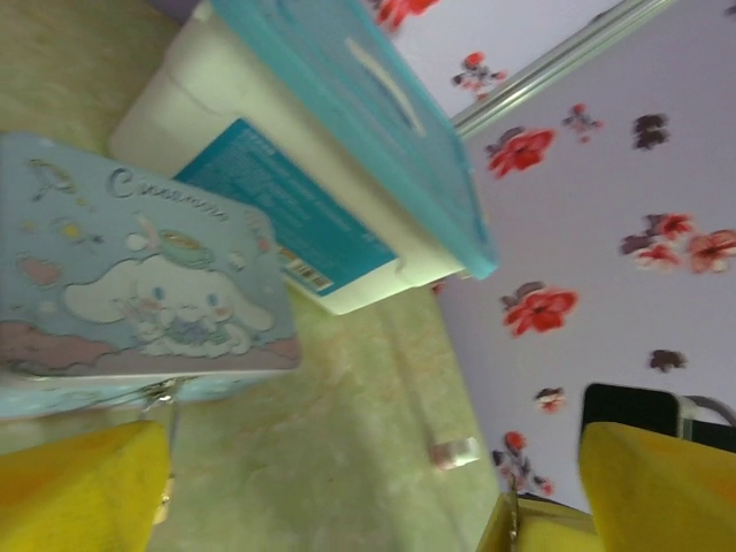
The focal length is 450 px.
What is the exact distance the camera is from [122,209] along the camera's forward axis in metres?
0.250

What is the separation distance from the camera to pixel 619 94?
2.304 ft

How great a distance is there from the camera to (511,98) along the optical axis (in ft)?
2.570

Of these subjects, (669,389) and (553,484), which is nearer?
(669,389)

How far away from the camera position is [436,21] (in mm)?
633

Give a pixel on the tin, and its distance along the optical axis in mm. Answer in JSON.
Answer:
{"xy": [127, 277], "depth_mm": 235}

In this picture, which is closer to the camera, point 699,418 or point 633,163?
point 699,418

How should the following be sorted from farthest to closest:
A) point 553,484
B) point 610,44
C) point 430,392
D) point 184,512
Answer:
1. point 610,44
2. point 553,484
3. point 430,392
4. point 184,512

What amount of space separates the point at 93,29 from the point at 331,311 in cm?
34.4

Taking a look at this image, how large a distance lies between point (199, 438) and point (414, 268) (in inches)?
8.97

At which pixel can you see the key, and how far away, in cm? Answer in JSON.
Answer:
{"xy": [513, 520], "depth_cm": 13.3}

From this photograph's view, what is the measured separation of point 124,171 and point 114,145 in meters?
0.108

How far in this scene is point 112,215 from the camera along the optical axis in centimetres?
24.3

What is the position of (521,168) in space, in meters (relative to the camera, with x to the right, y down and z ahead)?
(0.264, -0.184, 0.774)

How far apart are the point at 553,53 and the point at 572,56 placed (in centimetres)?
3.0

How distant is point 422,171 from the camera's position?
1.199ft

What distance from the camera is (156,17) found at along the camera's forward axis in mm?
488

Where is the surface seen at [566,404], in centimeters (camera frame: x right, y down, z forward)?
(29.6, 19.2, 67.1)

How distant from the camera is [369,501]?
413mm
